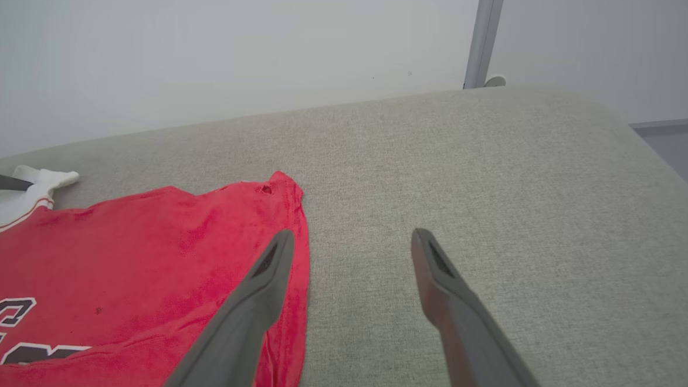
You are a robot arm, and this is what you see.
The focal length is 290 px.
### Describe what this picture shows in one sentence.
A red garment with white and black details lies on the left side of a grey surface, with two dark gripper fingers reaching in from the bottom and a pale wall behind.

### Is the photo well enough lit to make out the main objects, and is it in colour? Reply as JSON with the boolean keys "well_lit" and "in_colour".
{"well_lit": true, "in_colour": true}

### Which is nearest the camera out of the spot at (284, 384) and the spot at (175, 243)? Use a full sentence.
In the comparison between the spot at (284, 384) and the spot at (175, 243), the closer to the camera is the spot at (284, 384).

### From the camera, how far is the spot at (606, 317)? Use a full sentence.
The camera sees the spot at (606, 317) at a depth of 183mm.

### depth check: the garment @ (148, 282) beyond the grey vertical post @ (480, 32)? (Y/N)
N

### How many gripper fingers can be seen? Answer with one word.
Two

